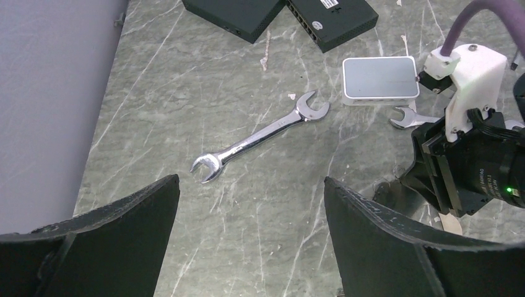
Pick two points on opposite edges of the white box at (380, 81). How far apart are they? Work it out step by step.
Physical size ≈ 7.2 cm
Edges: (380, 105), (381, 57)
Apparent size = √((381 − 380)² + (105 − 57)²) = 48 px
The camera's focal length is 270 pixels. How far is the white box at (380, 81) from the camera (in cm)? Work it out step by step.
Distance from the camera = focal length × physical size ÷ apparent size = 270 × 7.2 ÷ 48 = 40.5 cm
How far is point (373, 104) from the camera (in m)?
0.39
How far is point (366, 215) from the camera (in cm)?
8.9
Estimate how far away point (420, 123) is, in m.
0.38
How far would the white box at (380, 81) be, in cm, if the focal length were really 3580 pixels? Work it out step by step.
Distance from the camera = focal length × physical size ÷ apparent size = 3580 × 7.2 ÷ 48 = 537.0 cm
